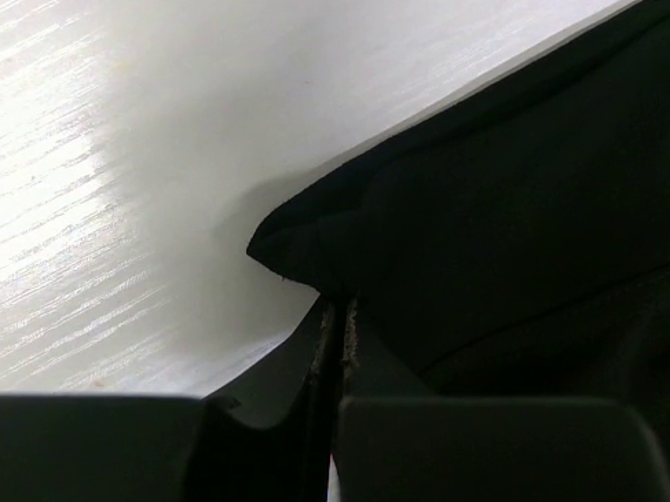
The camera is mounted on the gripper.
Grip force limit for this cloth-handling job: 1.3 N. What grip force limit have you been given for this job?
The grip force limit is 1.3 N.
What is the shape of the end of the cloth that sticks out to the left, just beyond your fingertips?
A blunt, rounded point
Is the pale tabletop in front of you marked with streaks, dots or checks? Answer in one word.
Streaks
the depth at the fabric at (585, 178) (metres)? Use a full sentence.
Measured from the camera, the fabric at (585, 178) is 0.153m away.
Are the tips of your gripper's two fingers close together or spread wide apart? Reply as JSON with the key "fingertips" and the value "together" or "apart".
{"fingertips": "together"}
